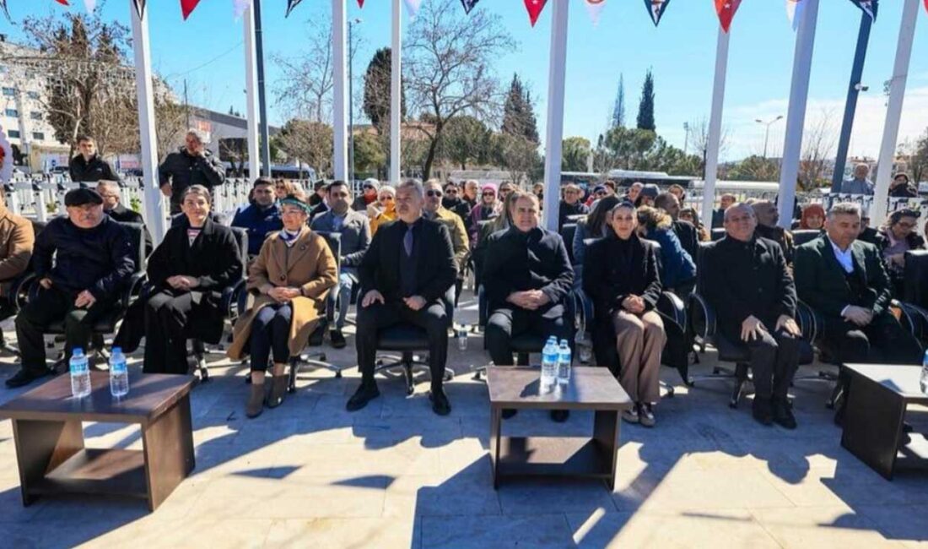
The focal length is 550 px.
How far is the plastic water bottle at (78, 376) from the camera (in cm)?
236.1
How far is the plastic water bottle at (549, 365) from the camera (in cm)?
267.6
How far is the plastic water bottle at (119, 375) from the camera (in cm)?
237.5
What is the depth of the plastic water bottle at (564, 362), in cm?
277.1
